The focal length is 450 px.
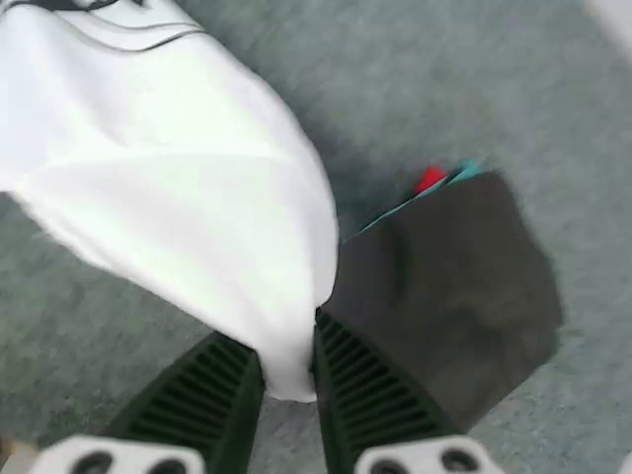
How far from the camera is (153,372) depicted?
29.1 centimetres

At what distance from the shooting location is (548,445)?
1.394ft

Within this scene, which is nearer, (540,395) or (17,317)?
(17,317)

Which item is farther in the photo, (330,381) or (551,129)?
(551,129)

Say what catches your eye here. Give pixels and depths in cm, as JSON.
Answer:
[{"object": "dark cloth", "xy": [444, 286], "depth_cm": 30.6}]

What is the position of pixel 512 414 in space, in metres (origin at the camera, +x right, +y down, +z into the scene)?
(0.180, 0.163, 0.406)

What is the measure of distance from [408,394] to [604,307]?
0.448 metres

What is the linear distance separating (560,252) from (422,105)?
19.8 cm

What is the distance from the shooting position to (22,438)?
26.5 cm

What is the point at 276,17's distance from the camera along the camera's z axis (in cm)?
31.7

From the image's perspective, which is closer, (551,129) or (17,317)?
(17,317)

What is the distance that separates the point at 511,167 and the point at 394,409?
1.169 ft

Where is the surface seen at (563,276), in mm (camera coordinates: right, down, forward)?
(236, 40, 424)

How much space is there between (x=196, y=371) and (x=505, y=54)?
0.391 meters

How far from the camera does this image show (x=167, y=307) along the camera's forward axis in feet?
0.963

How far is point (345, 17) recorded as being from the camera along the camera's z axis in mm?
335

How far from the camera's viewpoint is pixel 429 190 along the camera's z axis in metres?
0.320

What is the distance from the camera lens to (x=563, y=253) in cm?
42.3
